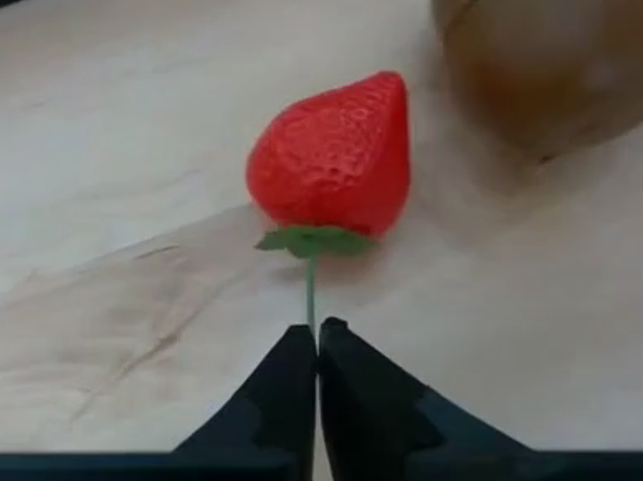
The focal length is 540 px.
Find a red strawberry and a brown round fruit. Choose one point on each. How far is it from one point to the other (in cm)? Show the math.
Red strawberry: pixel (333, 159), depth ≈ 11.6 cm
Brown round fruit: pixel (556, 42), depth ≈ 11.0 cm
Difference across the image ≈ 5.1 cm
Depth difference = 11.6 − 11.0 = 0.6 cm
Distance = √(difference across the image² + depth difference²) = √(5.1² + 0.6²) = 5.1 cm
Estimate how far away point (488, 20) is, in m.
0.112
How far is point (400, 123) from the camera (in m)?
0.123
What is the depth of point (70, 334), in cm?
14.1
